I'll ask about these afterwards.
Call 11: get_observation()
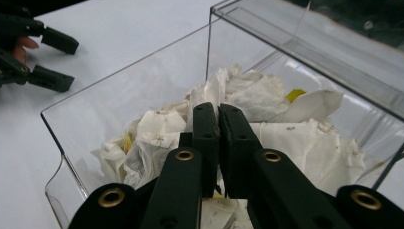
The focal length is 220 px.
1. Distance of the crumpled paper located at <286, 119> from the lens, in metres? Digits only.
0.154
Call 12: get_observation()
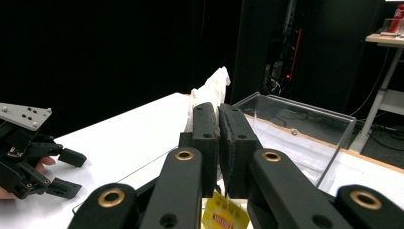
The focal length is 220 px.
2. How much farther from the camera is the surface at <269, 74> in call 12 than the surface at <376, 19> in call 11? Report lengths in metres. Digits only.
1.585
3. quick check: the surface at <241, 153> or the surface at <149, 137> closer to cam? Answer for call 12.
surface at <241, 153>
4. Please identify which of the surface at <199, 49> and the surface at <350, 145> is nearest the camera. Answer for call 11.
surface at <350, 145>
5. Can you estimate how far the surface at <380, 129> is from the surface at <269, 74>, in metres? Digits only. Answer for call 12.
0.983
